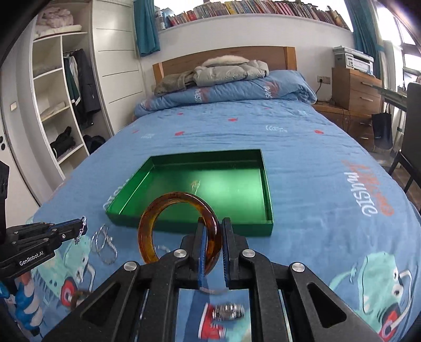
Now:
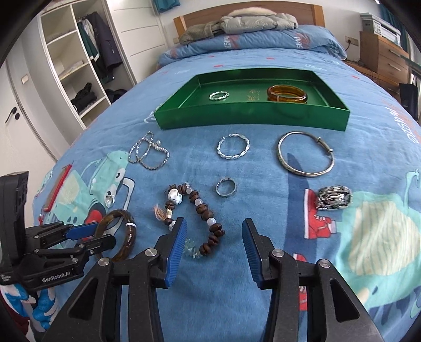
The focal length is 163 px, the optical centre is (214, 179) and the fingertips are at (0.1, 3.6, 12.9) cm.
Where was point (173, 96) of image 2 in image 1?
[123, 189]
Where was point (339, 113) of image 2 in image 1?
[263, 227]
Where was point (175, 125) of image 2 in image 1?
[123, 223]
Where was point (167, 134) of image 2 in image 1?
[117, 230]
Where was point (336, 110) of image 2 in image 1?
[260, 224]
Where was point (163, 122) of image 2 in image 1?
[113, 219]
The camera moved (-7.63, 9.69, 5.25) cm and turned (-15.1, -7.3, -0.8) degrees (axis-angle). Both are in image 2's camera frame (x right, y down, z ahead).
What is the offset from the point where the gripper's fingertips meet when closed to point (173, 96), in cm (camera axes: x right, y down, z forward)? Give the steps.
Same point in image 1: (123, 189)
Lens distortion: too large to triangulate
Depth by eye ~ 28.2 cm
Right of the camera ~ -8.0 cm
Down from the camera ~ -16.2 cm
From the fingertips = (right, down, depth) - fingertips = (-8.0, -16.2, 28.2) - (0.1, 3.6, 12.9) = (-8.1, -19.8, 15.3) cm
Between the fingers? no
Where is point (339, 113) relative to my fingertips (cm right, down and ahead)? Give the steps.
Same point in image 1: (263, 227)
Lens distortion: too large to triangulate
Depth by eye ~ 15.4 cm
Right of the camera ~ 16.5 cm
Down from the camera ~ -8.7 cm
From the fingertips = (right, down, depth) - fingertips = (16.5, -8.7, 15.4) - (0.1, 3.6, 12.9) = (16.4, -12.3, 2.5) cm
Between the fingers? no
